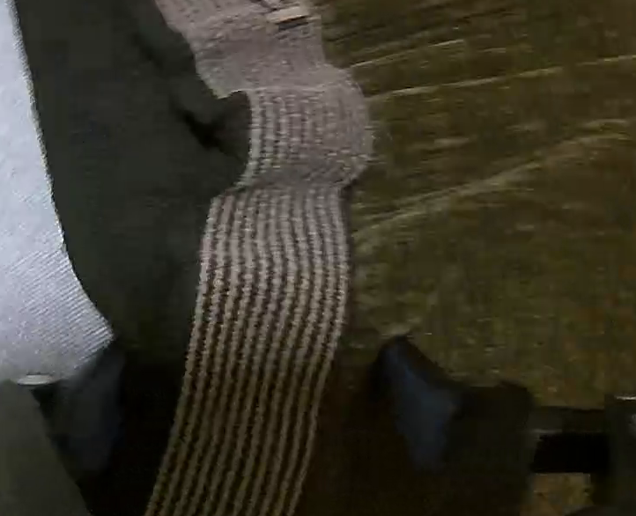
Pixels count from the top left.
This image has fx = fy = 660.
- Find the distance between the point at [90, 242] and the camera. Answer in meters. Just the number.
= 0.156
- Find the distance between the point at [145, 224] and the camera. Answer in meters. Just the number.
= 0.148
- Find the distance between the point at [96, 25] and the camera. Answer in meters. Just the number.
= 0.153
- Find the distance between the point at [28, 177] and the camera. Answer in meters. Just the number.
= 0.165
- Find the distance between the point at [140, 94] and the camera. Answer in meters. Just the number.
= 0.152
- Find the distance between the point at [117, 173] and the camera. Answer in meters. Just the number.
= 0.151
